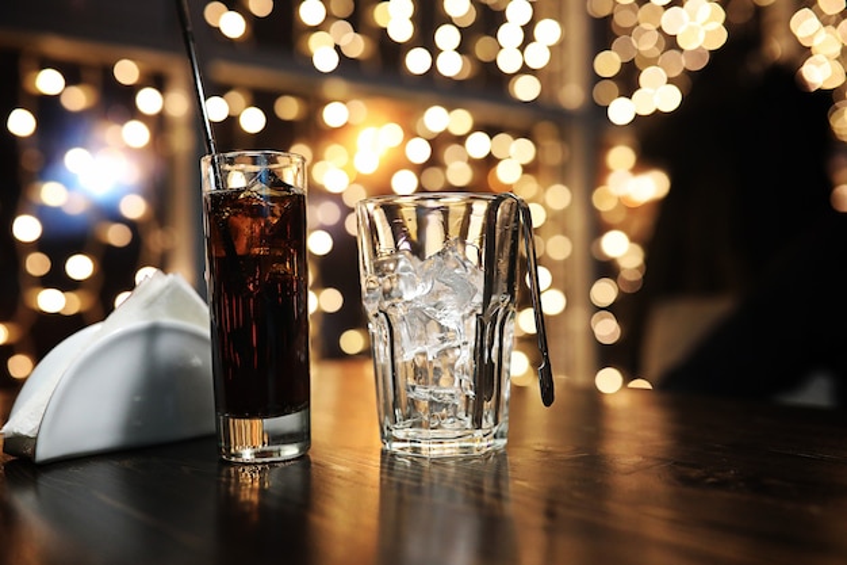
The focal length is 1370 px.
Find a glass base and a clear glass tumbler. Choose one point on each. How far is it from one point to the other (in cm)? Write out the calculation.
Glass base: pixel (443, 442), depth ≈ 69.6 cm
Clear glass tumbler: pixel (257, 302), depth ≈ 68.8 cm
Difference across the image ≈ 11.7 cm
Depth difference = 69.6 − 68.8 = 0.8 cm
Straight-line distance = √(difference across the image² + depth difference²) = √(11.7² + 0.8²) = 11.7 cm
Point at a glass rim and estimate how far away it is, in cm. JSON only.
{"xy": [433, 198], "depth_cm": 70.0}
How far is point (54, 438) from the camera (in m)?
0.689
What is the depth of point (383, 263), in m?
0.719
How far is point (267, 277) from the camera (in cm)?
69.0
